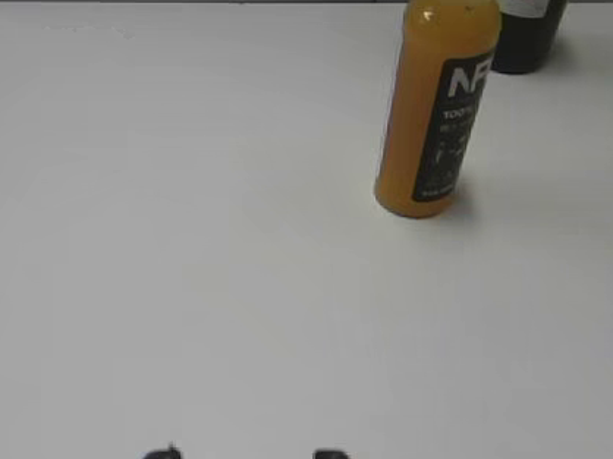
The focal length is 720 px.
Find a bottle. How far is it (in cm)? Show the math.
Pixel: (452, 19)
Endpoints: (393, 89), (477, 104)
Apparent span = √((477 − 393)² + (104 − 89)²) = 85 px
True span ≈ 4.3 cm
Depth = focal length × true span ÷ apparent span = 720 × 4.3 ÷ 85 = 36.4 cm
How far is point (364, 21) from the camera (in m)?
0.58
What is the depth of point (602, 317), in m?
0.38
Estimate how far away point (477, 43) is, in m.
0.34
